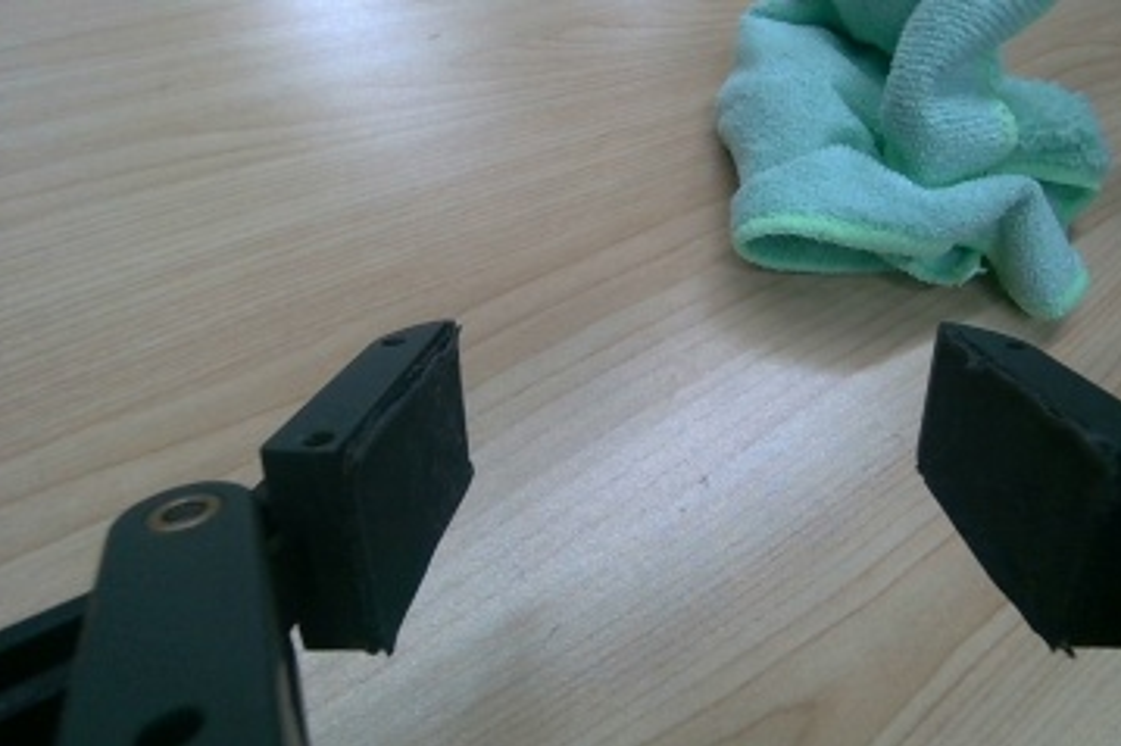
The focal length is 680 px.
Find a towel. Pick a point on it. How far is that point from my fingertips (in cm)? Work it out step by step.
Where the fingertips would meet: at (682, 345), depth: about 10.8 cm
Towel: at (922, 163), depth: about 18.3 cm
Forward = object depth - fingertip depth = 18.3 - 10.8 = 7.5 cm
Right of the fingertips: about 6.8 cm
Down from the fingertips: about -5.2 cm
Distance = sqrt(forward^2 + right^2 + down^2) = sqrt(7.5^2 + 6.8^2 + (-5.2)^2) = 11.4 cm
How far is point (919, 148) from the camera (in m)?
0.180
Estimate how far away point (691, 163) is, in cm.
23.2
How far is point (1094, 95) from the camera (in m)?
0.284
